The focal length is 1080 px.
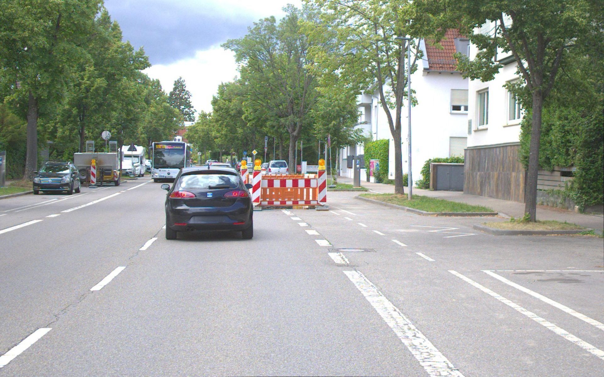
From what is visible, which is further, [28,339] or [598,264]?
[598,264]

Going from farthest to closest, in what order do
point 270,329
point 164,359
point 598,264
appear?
1. point 598,264
2. point 270,329
3. point 164,359

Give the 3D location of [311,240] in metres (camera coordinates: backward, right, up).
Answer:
(-21.50, 0.23, -1.10)

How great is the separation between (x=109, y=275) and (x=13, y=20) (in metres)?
20.9

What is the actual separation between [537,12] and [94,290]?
12.9 metres

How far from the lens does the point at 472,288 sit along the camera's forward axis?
1343cm

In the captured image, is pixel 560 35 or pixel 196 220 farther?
pixel 560 35

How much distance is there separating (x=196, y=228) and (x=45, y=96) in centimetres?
3870

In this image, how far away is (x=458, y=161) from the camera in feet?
191

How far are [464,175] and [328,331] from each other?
4471 centimetres

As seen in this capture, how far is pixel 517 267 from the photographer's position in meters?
16.1

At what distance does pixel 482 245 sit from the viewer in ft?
66.4

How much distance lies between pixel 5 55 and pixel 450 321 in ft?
85.3

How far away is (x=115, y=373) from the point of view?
7.85 metres

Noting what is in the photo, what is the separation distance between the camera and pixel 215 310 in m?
11.2

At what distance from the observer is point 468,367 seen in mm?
8303

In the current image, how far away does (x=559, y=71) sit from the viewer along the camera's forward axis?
82.3 feet

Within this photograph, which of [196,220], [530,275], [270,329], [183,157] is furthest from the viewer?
[183,157]

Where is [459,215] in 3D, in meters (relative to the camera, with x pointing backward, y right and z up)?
(-31.36, 4.63, -0.90)

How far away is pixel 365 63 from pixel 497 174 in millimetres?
6607

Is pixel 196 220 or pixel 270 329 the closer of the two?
pixel 270 329

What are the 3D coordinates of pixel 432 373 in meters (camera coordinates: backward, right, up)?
(-7.98, 0.98, -1.39)

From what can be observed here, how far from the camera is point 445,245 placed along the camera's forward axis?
20250mm
